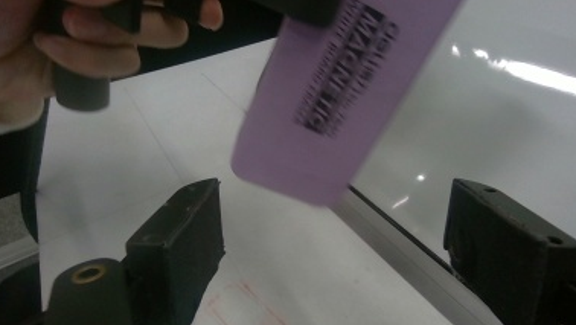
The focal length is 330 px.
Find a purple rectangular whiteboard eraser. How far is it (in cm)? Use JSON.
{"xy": [343, 67], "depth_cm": 11.2}
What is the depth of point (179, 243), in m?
0.071
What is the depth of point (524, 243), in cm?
7.1
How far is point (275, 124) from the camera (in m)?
0.122
